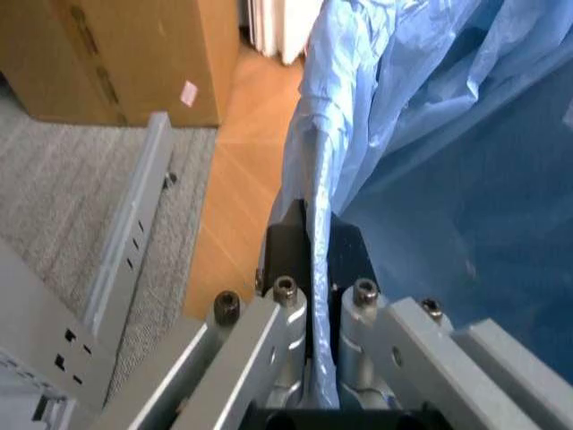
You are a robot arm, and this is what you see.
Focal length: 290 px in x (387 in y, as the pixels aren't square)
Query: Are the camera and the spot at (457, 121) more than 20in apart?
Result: no
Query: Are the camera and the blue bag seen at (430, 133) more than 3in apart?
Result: yes
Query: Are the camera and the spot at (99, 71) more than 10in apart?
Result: yes
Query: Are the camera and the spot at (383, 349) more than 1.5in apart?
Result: yes
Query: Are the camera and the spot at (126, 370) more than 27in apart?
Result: no
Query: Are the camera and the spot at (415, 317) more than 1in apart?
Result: yes
